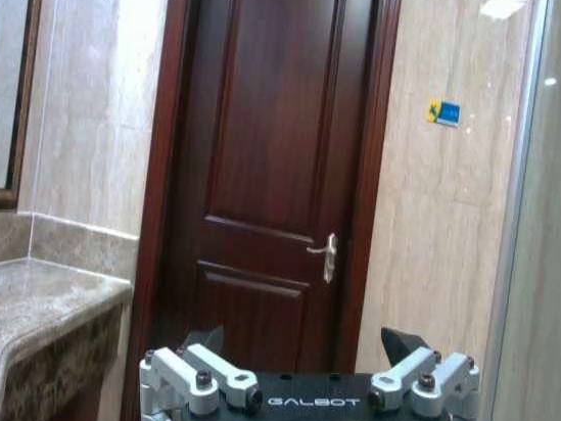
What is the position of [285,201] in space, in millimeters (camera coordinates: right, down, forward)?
(22, -26, 1315)

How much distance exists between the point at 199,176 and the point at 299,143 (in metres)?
0.408

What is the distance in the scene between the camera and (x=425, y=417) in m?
0.124

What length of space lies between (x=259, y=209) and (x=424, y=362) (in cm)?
117.3

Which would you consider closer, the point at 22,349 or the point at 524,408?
the point at 22,349

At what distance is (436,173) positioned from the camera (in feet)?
4.082

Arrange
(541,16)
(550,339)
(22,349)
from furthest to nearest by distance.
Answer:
(541,16) > (550,339) > (22,349)

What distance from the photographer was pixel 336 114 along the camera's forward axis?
1336 millimetres

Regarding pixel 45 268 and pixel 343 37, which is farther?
pixel 343 37

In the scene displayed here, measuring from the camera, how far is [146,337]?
3.858 feet

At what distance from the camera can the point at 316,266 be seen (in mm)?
1312

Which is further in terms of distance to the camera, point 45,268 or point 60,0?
point 60,0

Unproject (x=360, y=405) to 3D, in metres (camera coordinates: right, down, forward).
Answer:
(0.032, 0.058, 0.129)

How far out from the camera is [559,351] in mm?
971

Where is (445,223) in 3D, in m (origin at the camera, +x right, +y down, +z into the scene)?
(0.629, 0.037, 1.240)

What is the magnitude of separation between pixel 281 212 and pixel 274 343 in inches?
15.54

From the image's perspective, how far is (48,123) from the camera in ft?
3.910

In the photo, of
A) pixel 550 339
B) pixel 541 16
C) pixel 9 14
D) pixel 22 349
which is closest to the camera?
pixel 22 349

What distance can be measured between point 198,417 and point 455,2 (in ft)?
4.899

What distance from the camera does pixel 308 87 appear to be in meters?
1.334

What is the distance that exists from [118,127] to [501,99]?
1.448 metres

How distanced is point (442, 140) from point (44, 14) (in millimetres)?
1498

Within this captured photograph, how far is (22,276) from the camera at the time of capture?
0.964 meters
